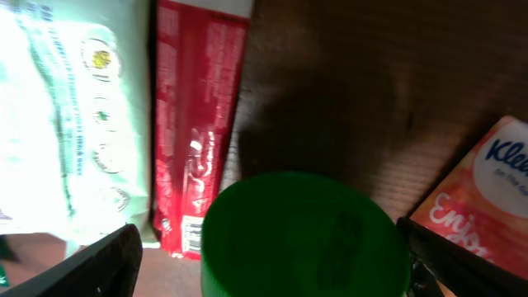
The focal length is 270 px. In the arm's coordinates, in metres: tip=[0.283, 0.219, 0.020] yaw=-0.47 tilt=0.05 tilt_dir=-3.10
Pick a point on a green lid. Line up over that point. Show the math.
Green lid: at (301, 238)
Where the gripper would land: (264, 191)
Error right in the image ≈ 0.013 m
Error up in the image ≈ 0.011 m, ignoring height (the point only appears below the landing spot because of the viewpoint)
Image right, in the arm's axes = (cos(yaw), sin(yaw)) = (cos(-0.47), sin(-0.47)) = (0.892, -0.453)
Image up, in the arm's axes = (-sin(yaw), cos(yaw)) = (0.453, 0.892)
Move = error right × image right + error up × image up = 0.013 × (0.892, -0.453) + 0.011 × (0.453, 0.892) = (0.017, 0.004) m
Target = tip + move = (0.283, 0.219) + (0.017, 0.004) = (0.300, 0.223) m
Length of the move = √(0.017² + 0.004²) = 0.017 m
Already lined up (within 0.02 m)? 0.017 < 0.02, so yes
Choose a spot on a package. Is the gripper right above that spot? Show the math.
Package: at (202, 25)
Where the gripper would land: (264, 191)
Error right in the image ≈ -0.019 m
Error up in the image ≈ 0.070 m
Image right, in the arm's axes = (cos(yaw), sin(yaw)) = (cos(-0.47), sin(-0.47)) = (0.892, -0.453)
Image up, in the arm's axes = (-sin(yaw), cos(yaw)) = (0.453, 0.892)
Move = error right × image right + error up × image up = -0.019 × (0.892, -0.453) + 0.070 × (0.453, 0.892) = (0.015, 0.071) m
Target = tip + move = (0.283, 0.219) + (0.015, 0.071) = (0.298, 0.290) m
Length of the move = √(0.015² + 0.071²) = 0.073 m
Lined up (within 0.02 m)? 0.073 ≥ 0.02, so no
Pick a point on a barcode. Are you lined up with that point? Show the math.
Barcode: at (191, 222)
Where the gripper would land: (264, 191)
Error right in the image ≈ -0.033 m
Error up in the image ≈ -0.011 m
Image right, in the arm's axes = (cos(yaw), sin(yaw)) = (cos(-0.47), sin(-0.47)) = (0.892, -0.453)
Image up, in the arm's axes = (-sin(yaw), cos(yaw)) = (0.453, 0.892)
Move = error right × image right + error up × image up = -0.033 × (0.892, -0.453) + (-0.011) × (0.453, 0.892) = (-0.034, 0.005) m
Target = tip + move = (0.283, 0.219) + (-0.034, 0.005) = (0.249, 0.224) m
Length of the move = √((-0.034)² + 0.005²) = 0.034 m
Lined up (within 0.02 m)? 0.034 ≥ 0.02, so no
